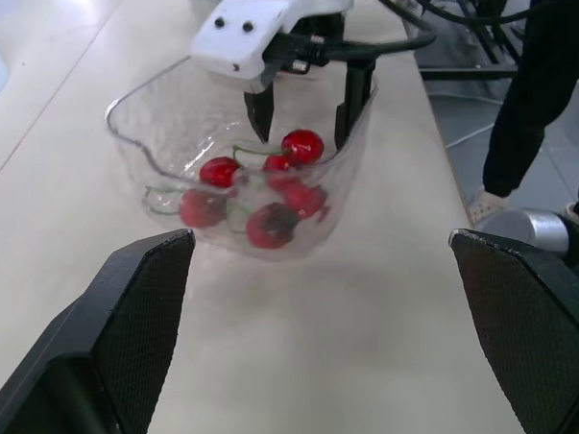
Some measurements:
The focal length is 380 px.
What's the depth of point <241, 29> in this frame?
That's 20.1 centimeters.

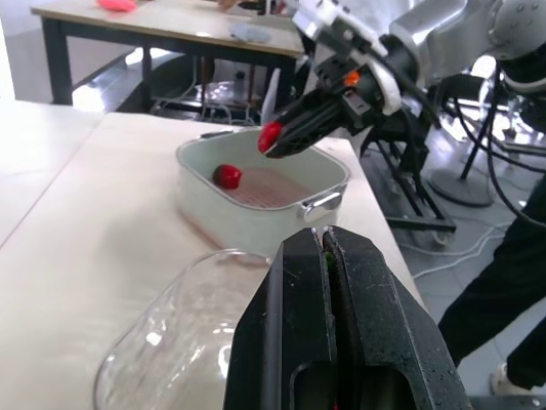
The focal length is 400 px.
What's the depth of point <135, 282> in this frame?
That's 35.3 centimeters.

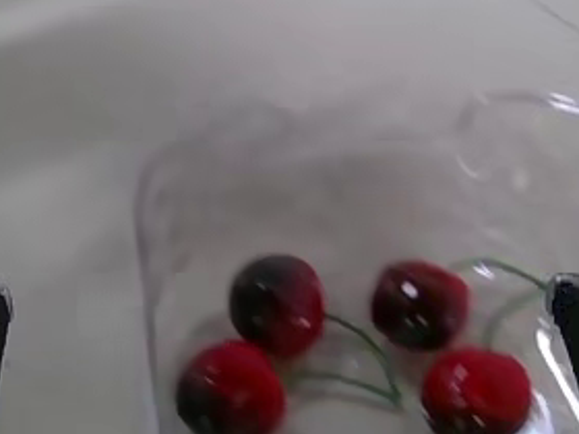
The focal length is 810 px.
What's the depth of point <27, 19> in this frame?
That's 36.1 centimeters.

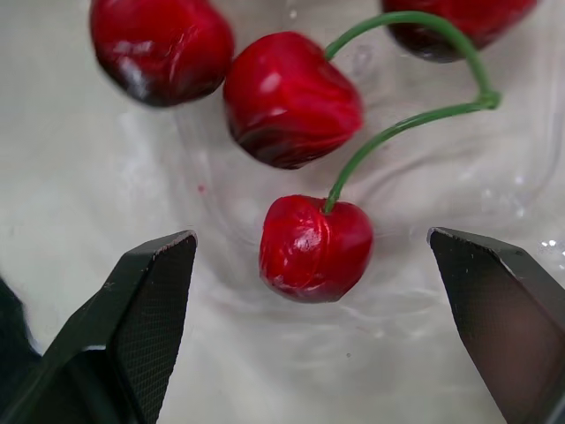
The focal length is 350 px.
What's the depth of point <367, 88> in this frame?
That's 9.5 centimeters.

